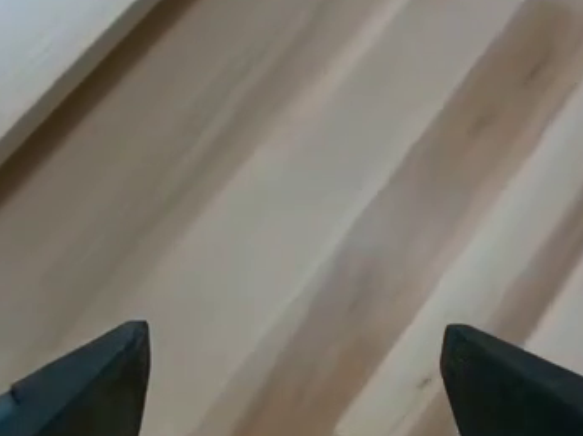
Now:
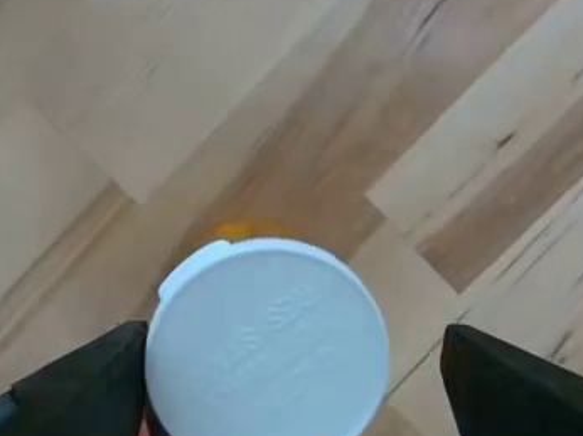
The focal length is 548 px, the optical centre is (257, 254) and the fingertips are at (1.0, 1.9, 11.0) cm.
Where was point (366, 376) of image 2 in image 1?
out of view
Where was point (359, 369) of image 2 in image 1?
out of view
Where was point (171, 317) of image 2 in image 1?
out of view
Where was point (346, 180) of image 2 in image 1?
[317, 421]
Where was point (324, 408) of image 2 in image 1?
out of view
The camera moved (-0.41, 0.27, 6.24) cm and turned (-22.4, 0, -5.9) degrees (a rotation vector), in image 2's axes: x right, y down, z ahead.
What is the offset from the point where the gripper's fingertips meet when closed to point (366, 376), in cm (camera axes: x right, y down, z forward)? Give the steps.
Match in image 1: out of view, so can't triangulate
Depth by eye: about 9.5 cm
Right of the camera = (x - centre x) * depth / focal length = (366 - 257) * 9.5 / 548 = 1.9 cm
Down from the camera = (y - centre y) * depth / focal length = (376 - 254) * 9.5 / 548 = 2.1 cm
From the fingertips = (right, down, depth) - fingertips = (1.9, 2.1, 9.5) - (1.0, 1.9, 11.0) = (0.9, 0.2, -1.5) cm
Would the fingertips close on that exact spot? yes
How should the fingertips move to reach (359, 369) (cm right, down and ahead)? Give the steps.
Match in image 1: out of view, so can't triangulate
Depth by eye: about 9.5 cm
Right of the camera = (x - centre x) * depth / focal length = (359 - 257) * 9.5 / 548 = 1.8 cm
Down from the camera = (y - centre y) * depth / focal length = (369 - 254) * 9.5 / 548 = 2.0 cm
From the fingertips = (right, down, depth) - fingertips = (1.8, 2.0, 9.5) - (1.0, 1.9, 11.0) = (0.8, 0.1, -1.5) cm
Would the fingertips close on that exact spot? yes
